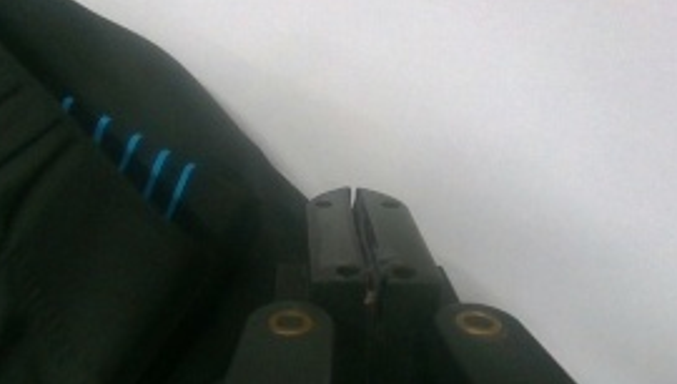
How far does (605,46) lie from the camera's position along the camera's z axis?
168 mm

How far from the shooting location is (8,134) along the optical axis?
101mm

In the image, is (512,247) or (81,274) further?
(512,247)

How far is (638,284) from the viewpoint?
0.442 ft

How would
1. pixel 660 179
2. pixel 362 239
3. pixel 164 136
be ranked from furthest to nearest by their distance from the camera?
pixel 660 179 → pixel 164 136 → pixel 362 239

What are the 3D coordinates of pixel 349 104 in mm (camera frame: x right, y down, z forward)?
(3, -25, 155)

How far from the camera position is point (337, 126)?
0.497 ft

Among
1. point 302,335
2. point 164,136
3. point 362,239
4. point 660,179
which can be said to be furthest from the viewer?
point 660,179

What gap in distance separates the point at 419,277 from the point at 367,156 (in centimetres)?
7.3

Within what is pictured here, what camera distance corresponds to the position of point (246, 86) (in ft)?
0.514

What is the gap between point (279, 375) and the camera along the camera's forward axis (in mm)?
61

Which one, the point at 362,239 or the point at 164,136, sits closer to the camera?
the point at 362,239

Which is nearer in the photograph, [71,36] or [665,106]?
[71,36]

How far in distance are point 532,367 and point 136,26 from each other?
5.92 inches

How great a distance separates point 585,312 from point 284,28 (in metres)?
0.113

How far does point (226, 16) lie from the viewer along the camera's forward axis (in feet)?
0.553

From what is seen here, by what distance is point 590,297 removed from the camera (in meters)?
0.132

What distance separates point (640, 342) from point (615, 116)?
63mm

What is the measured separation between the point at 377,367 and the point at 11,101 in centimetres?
8.9

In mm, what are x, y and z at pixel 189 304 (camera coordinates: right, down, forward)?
(-28, 21, 100)

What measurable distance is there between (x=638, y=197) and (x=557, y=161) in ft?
0.071

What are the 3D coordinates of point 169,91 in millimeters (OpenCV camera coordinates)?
(-42, -25, 131)

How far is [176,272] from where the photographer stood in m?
0.097
